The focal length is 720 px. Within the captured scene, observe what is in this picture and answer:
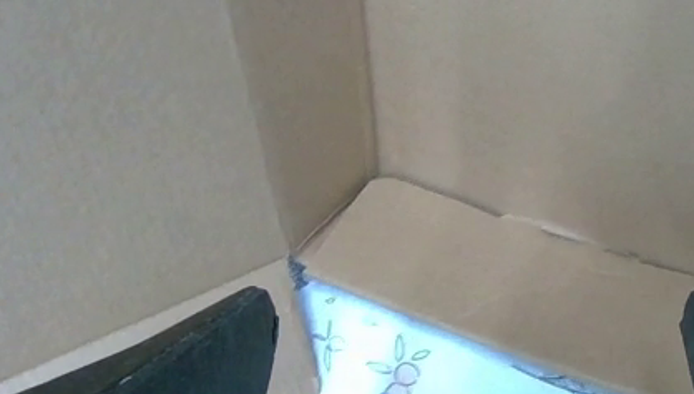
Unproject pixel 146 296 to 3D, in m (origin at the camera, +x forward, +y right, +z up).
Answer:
(0.266, -0.068, -0.035)

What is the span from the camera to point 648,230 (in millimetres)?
255

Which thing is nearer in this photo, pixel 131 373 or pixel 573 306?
pixel 131 373

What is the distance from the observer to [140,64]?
8.67 inches

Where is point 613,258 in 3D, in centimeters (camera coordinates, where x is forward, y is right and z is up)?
(27.0, 10.5, -2.4)

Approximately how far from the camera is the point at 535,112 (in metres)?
0.253

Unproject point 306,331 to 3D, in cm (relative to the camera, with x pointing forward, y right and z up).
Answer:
(29.3, -1.5, -5.4)

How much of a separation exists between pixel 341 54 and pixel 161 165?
0.074 m

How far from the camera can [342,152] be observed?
291mm

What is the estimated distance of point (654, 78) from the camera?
8.51 inches

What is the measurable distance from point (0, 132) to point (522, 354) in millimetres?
177

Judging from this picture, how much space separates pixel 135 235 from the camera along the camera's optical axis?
0.825 ft

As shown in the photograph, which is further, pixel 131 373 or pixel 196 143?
pixel 196 143

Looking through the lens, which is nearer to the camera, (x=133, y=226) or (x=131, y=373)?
(x=131, y=373)

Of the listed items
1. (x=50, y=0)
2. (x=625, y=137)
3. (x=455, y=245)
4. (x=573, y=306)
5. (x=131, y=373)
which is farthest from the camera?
(x=455, y=245)

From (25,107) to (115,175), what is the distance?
1.35 inches

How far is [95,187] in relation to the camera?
0.770 ft

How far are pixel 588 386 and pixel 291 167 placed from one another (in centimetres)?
13.5

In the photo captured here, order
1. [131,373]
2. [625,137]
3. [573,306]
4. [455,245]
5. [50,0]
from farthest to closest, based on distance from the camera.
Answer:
[455,245] → [573,306] → [625,137] → [50,0] → [131,373]

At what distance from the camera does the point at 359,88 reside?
28.3 cm

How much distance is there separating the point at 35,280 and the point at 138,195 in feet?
0.131

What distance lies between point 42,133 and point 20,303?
0.060 m

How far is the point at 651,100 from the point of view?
0.725ft
